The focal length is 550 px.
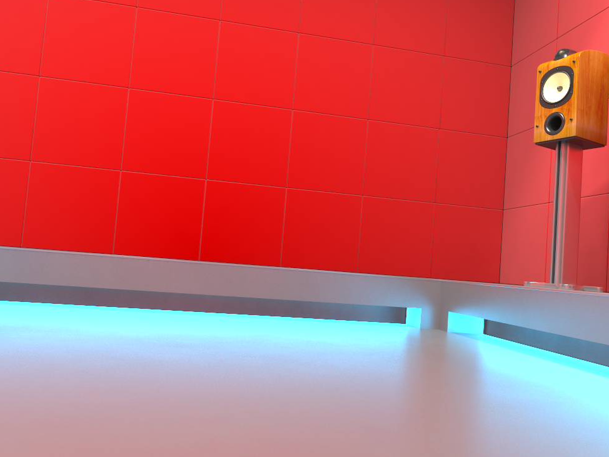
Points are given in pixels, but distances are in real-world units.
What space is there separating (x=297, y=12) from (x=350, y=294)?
1.93 m

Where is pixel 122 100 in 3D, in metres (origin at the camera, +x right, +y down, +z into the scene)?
(-1.09, -0.76, 3.33)

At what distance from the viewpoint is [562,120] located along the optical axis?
236 centimetres

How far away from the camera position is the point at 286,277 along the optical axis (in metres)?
2.65

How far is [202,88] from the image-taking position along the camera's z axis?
3424mm

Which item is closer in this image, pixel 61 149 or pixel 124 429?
pixel 124 429

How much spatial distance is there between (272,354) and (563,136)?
159cm

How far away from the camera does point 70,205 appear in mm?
3241

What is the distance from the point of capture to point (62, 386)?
1.06m

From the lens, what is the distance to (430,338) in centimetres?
236

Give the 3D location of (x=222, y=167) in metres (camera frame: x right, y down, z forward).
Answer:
(-0.51, -0.37, 3.42)

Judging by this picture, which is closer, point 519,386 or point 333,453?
point 333,453

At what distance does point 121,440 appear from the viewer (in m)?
0.78

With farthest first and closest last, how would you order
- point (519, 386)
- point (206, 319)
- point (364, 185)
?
point (364, 185), point (206, 319), point (519, 386)

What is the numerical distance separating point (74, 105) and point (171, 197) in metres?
0.77

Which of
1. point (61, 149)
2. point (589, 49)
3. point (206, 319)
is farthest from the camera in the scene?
point (61, 149)

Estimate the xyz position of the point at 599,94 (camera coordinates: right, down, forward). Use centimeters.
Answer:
(128, -58, 240)

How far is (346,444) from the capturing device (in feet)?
2.75

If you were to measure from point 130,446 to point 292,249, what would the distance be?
2724 mm

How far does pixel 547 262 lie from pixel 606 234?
1.61ft

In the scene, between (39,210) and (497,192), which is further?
(497,192)

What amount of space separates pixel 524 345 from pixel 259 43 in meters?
2.36

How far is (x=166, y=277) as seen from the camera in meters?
2.55
